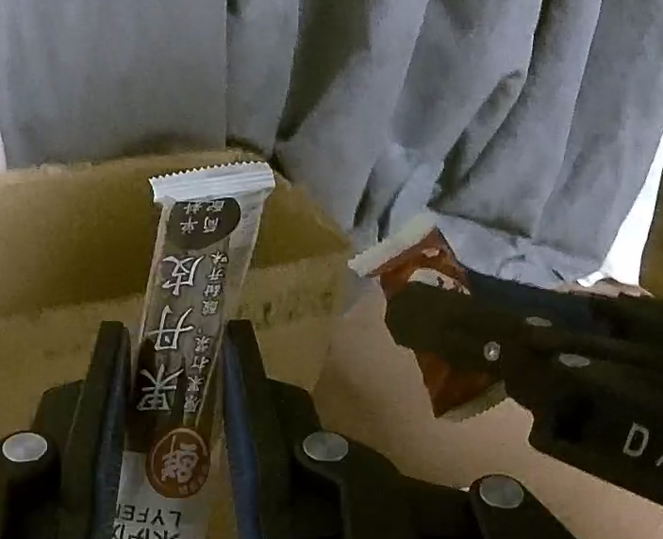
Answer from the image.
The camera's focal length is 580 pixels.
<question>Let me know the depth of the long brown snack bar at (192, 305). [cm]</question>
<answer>~12.0 cm</answer>
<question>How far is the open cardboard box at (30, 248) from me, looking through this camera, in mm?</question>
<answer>~361 mm</answer>
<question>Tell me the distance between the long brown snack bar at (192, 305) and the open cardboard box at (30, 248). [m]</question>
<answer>~0.299 m</answer>
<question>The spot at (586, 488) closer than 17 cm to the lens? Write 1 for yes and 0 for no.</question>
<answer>0</answer>
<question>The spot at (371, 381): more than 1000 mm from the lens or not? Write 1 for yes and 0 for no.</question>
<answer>0</answer>
